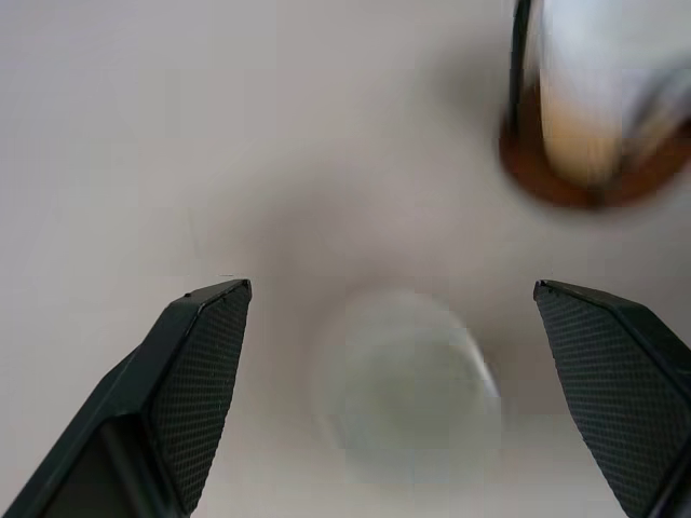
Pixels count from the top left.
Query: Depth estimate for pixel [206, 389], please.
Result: 7.5 cm
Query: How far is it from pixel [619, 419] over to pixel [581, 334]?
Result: 1.8 cm
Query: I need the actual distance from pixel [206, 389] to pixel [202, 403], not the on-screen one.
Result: 0.3 cm
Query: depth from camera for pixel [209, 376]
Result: 7.7 cm
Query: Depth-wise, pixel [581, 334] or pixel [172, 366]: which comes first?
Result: pixel [172, 366]
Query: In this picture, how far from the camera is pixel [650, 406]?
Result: 6.5 cm
